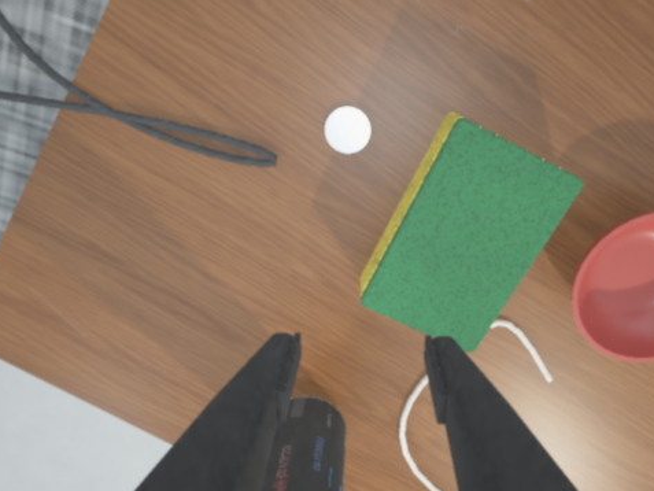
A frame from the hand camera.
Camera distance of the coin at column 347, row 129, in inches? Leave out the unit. 10.5
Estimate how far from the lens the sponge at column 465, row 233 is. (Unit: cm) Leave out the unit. 24.8
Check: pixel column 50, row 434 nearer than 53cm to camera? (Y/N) N.
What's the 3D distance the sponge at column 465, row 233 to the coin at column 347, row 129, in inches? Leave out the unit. 3.3
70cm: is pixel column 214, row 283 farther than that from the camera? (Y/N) N.
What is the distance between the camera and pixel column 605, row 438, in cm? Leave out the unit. 32.7
